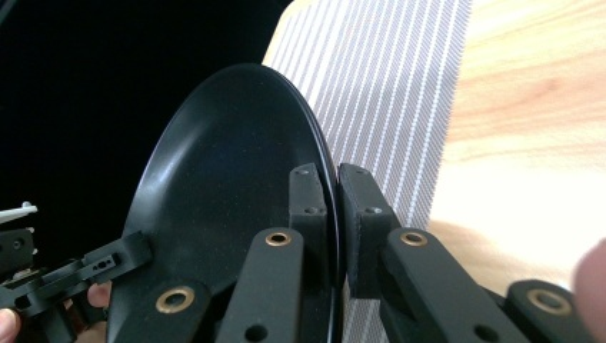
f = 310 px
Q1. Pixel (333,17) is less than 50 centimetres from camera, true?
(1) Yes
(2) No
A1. (1)

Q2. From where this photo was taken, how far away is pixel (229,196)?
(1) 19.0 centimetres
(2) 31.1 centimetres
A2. (1)

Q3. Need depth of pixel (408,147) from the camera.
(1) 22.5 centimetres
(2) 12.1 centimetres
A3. (1)

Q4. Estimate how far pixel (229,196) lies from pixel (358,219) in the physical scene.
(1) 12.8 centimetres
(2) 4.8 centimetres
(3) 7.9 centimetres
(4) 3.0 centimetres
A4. (1)

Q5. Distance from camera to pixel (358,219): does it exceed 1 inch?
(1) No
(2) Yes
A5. (2)

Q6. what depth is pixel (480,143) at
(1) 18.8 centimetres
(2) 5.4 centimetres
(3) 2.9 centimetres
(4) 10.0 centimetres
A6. (1)

